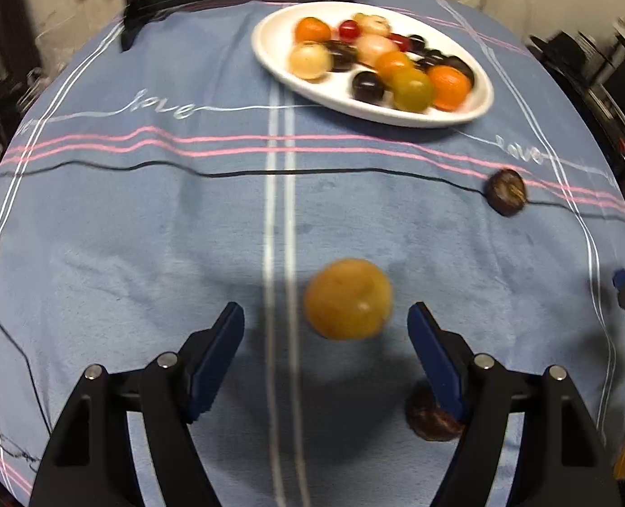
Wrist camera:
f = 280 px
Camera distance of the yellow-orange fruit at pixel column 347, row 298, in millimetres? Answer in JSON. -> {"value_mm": 130}
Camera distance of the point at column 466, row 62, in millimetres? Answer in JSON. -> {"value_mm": 236}
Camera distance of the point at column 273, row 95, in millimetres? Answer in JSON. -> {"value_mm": 216}
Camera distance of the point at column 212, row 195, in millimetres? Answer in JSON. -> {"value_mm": 178}
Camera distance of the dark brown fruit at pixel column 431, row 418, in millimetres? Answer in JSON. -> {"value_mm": 121}
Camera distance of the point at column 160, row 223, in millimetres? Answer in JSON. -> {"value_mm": 163}
